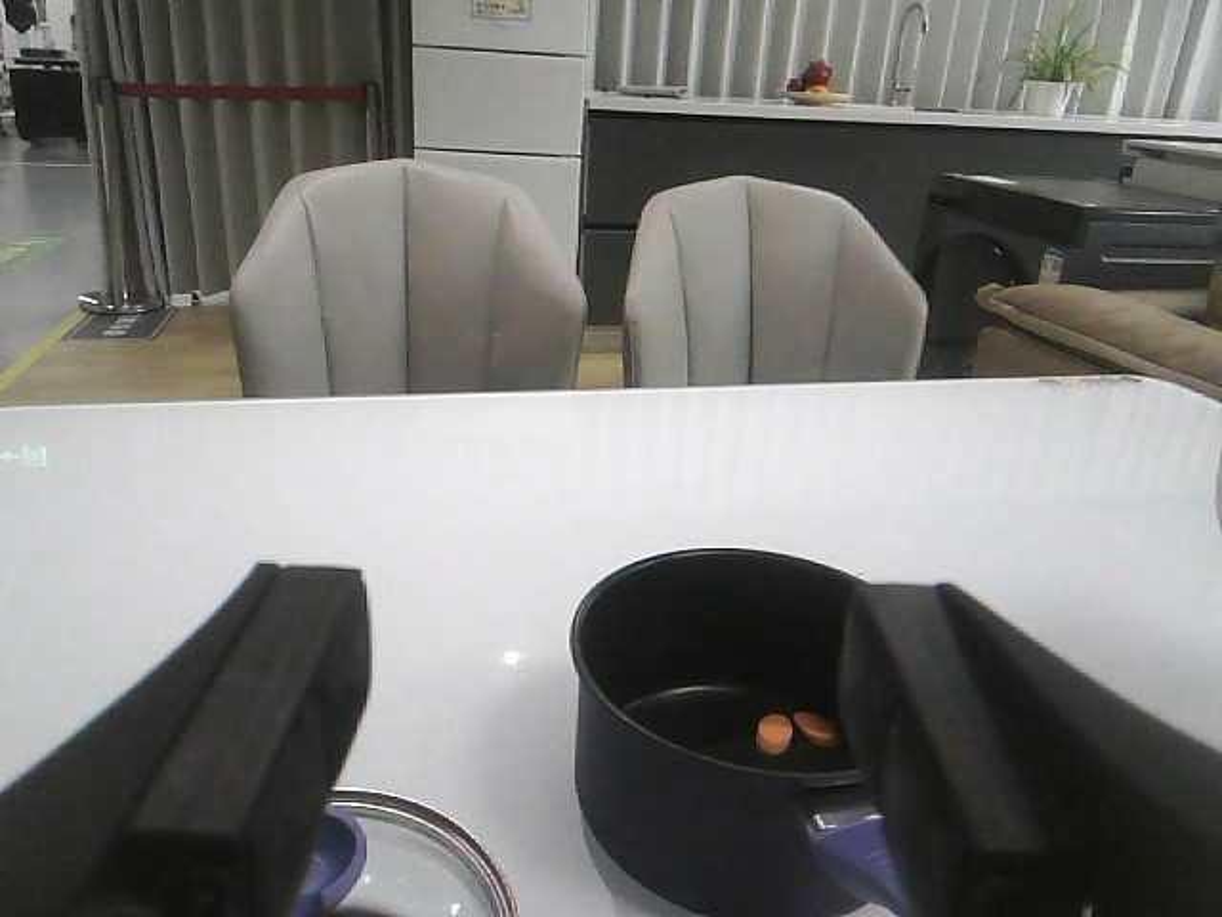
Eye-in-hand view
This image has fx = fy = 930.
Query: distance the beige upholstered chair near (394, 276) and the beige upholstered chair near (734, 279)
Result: 20 inches
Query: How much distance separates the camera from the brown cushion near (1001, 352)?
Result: 74 inches
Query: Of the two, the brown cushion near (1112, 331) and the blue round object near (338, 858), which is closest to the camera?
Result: the blue round object
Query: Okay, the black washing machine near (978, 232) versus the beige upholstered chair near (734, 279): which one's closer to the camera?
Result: the beige upholstered chair
